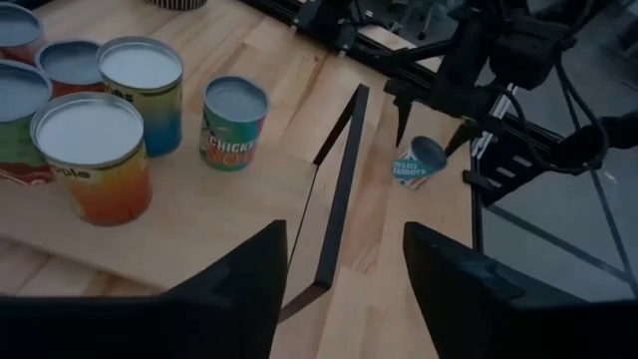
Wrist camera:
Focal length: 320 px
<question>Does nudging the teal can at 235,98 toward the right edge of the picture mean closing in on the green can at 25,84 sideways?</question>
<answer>no</answer>
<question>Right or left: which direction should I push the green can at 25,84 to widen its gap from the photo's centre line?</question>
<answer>left</answer>
